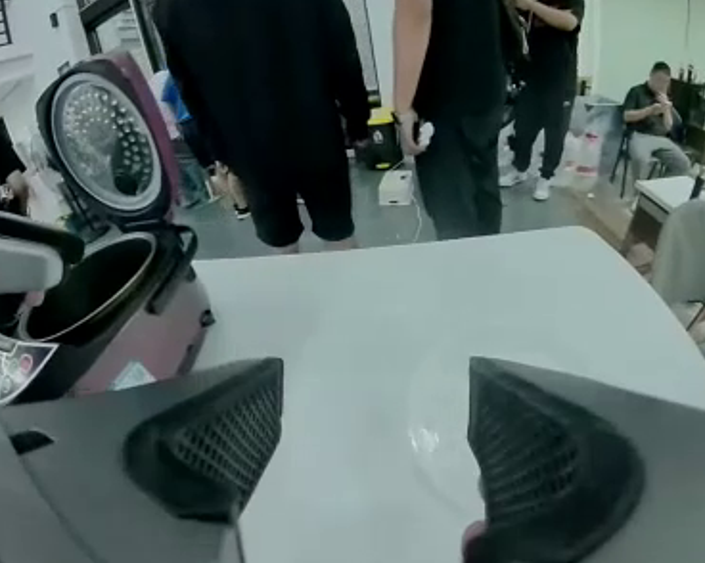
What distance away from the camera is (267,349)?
1.516 feet

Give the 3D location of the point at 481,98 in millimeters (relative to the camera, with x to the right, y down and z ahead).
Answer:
(374, -517, 673)

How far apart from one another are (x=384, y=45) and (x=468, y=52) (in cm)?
219.2

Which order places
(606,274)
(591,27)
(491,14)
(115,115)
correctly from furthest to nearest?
(591,27), (491,14), (606,274), (115,115)

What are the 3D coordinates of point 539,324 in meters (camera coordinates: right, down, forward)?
(0.271, 0.074, 0.383)

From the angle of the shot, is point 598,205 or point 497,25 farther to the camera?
point 598,205

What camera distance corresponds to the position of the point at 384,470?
0.999ft

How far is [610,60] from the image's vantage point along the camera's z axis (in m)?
1.736

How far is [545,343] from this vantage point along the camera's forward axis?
360 mm

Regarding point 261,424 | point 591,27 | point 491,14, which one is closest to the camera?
point 261,424

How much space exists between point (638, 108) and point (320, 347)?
3.172 metres

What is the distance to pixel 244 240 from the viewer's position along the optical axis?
2.301 metres

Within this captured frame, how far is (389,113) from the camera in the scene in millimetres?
2342

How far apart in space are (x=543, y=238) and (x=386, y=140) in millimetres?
2279

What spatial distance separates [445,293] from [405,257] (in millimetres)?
124

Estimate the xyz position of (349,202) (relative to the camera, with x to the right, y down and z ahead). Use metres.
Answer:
(-0.012, -0.271, 0.966)

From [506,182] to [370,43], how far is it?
1.890 meters

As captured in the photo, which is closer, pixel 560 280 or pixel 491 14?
pixel 560 280

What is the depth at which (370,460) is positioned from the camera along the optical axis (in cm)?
31.5

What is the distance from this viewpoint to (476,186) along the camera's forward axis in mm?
947

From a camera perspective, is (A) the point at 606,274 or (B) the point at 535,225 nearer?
(A) the point at 606,274

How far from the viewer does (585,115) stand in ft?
6.130

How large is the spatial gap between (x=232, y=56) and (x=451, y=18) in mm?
570
